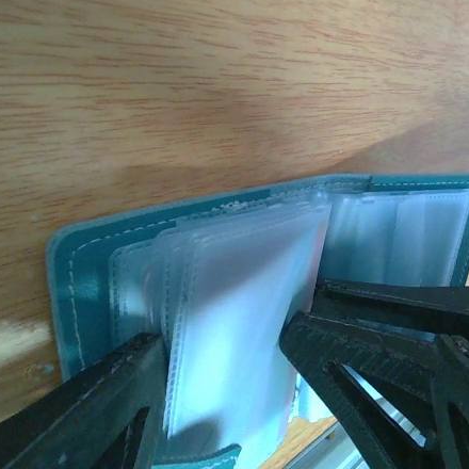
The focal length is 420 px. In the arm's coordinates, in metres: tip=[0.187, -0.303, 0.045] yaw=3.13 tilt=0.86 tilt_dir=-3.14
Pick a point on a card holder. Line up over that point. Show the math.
Card holder: pixel (78, 278)
Spot straight below the gripper: (232, 313)
Gap right in the picture ≈ -0.030 m
Gap up in the picture ≈ 0.022 m
Picture right, in the arm's axes = (cos(yaw), sin(yaw)) = (cos(3.13), sin(3.13)) = (-1.000, 0.012)
Picture up, in the arm's axes = (-sin(yaw), cos(yaw)) = (-0.012, -1.000)
Move = gap right × picture right + gap up × picture up = -0.030 × (-1.000, 0.012) + 0.022 × (-0.012, -1.000) = (0.030, -0.022) m
New position = tip + move = (0.187, -0.303) + (0.030, -0.022) = (0.217, -0.325) m
Length of the move = √(0.030² + (-0.022)²) = 0.037 m
Lined up before the move (within 0.02 m)? 0.037 ≥ 0.02, so no
